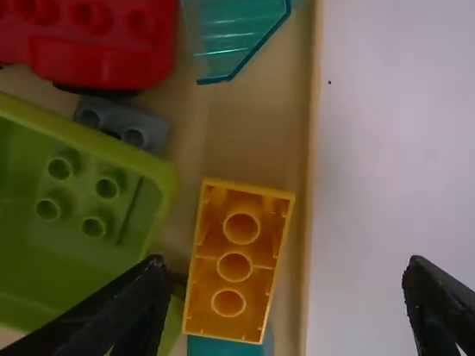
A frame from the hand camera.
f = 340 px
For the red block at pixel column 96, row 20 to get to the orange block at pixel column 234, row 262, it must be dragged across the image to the right.
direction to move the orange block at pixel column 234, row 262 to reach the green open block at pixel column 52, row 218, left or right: left
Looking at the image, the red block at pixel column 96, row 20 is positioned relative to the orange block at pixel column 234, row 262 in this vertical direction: up.
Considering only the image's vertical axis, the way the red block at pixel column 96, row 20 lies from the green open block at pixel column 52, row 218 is up.
